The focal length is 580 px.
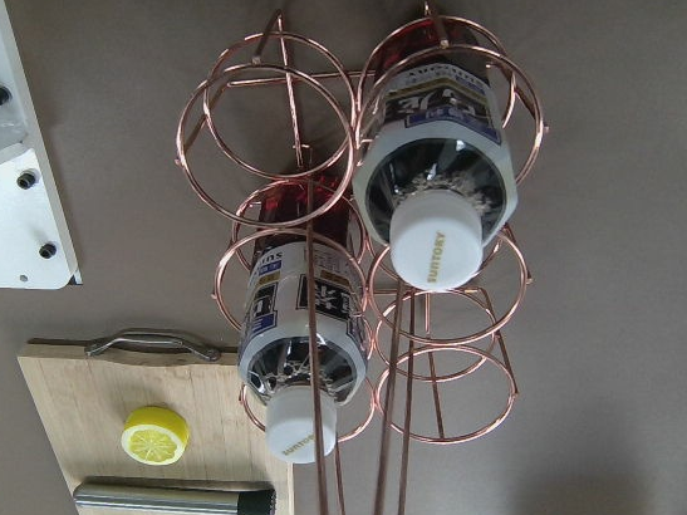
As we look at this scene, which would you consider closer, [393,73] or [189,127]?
[393,73]

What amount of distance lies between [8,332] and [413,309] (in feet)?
1.195

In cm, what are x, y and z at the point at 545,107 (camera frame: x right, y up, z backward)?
(13.3, 9.9, -38.9)

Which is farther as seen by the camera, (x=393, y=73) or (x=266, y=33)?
(x=266, y=33)

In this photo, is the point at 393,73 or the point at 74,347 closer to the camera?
the point at 393,73

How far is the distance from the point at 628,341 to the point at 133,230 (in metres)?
0.416

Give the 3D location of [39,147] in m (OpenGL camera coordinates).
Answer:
(-0.215, 0.078, -0.406)

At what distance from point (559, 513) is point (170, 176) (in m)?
0.534

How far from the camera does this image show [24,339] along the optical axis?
524 millimetres

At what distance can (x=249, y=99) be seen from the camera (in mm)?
392

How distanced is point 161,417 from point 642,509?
0.506 meters

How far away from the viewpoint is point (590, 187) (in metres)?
0.421

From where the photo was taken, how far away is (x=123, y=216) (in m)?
0.447

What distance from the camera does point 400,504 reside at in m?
0.627

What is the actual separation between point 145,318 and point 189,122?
191mm

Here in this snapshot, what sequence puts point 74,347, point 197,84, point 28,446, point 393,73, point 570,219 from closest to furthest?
point 393,73, point 197,84, point 570,219, point 74,347, point 28,446

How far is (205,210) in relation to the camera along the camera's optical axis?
1.448 ft

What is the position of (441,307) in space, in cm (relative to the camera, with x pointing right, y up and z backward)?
(8.1, -4.1, -48.7)

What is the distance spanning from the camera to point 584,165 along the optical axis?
411mm

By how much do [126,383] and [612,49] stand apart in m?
0.469

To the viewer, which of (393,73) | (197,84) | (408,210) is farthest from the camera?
(197,84)

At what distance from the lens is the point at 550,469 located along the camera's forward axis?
0.595 metres

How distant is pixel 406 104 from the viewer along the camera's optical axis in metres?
0.272
